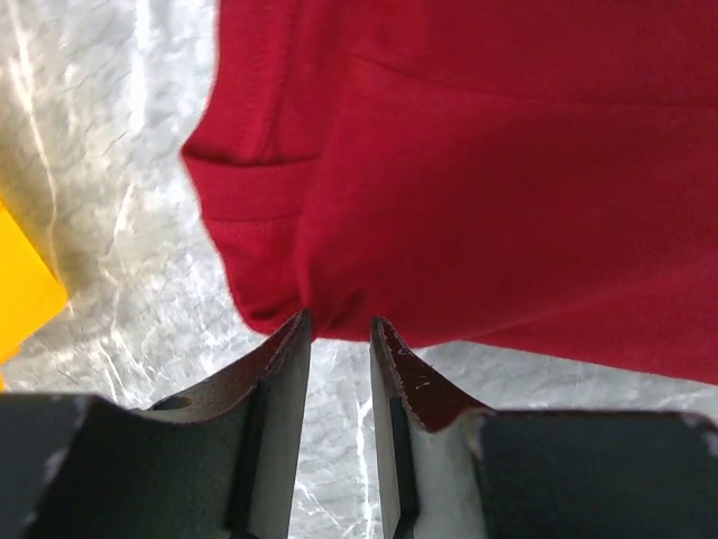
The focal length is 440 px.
How much distance separates the camera from the point at 175,129?
15.7 centimetres
how far away is the point at 353,328 from the point at 278,303
3.0 centimetres
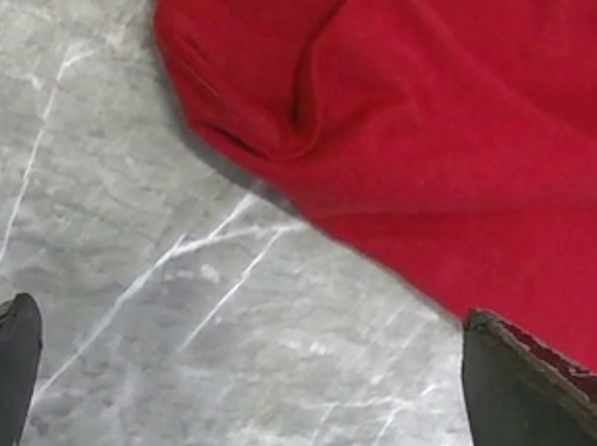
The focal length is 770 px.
How much distance separates the camera from the point at 466,445?
36.4 centimetres
how far away is the point at 110,159 from the point at 466,445
21.9 centimetres
